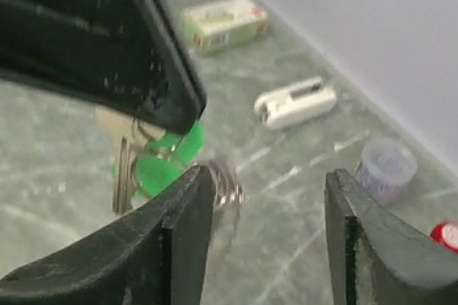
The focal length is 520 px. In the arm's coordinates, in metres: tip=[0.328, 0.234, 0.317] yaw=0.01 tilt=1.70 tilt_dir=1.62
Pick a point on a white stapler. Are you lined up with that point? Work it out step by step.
White stapler: at (283, 107)
Going straight down, the gripper lands: below the picture
Gap right in the picture ~ 0.068 m
Gap up in the picture ~ 0.344 m
Picture right, in the arm's axes = (cos(yaw), sin(yaw)) = (cos(0.01), sin(0.01)) = (1.000, 0.010)
Picture up, in the arm's axes = (-sin(yaw), cos(yaw)) = (-0.010, 1.000)
Move = gap right * picture right + gap up * picture up = 0.068 * (1.000, 0.010) + 0.344 * (-0.010, 1.000) = (0.065, 0.345) m
Goal = tip + move = (0.328, 0.234) + (0.065, 0.345) = (0.393, 0.579) m
Distance to move = sqrt(0.065**2 + 0.345**2) = 0.351 m
Lined up (within 0.02 m)? 0.351 >= 0.02, so no
